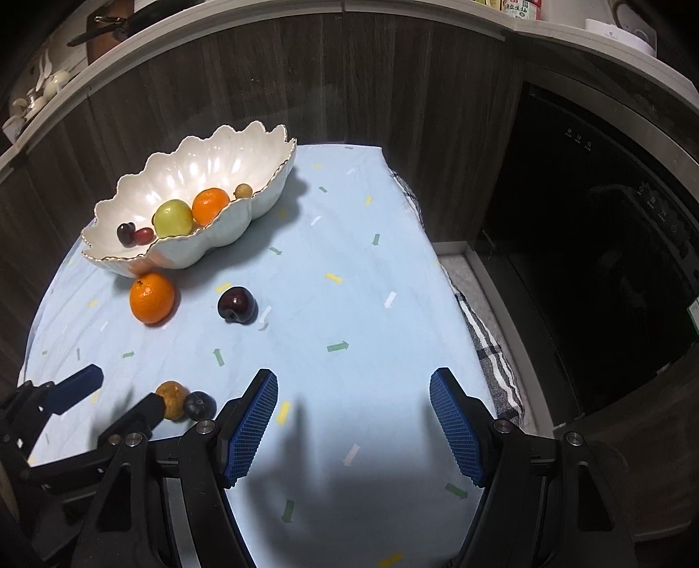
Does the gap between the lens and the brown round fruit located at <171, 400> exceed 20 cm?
no
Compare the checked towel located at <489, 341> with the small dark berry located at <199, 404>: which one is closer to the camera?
The small dark berry is nearer the lens.
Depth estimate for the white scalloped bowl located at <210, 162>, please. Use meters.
That's 0.327 m.
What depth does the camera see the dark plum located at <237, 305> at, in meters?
0.186 m.
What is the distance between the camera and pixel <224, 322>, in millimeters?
Roughly 198 mm from the viewpoint.
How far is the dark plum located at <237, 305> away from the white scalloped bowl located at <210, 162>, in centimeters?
Roughly 28.7 cm.
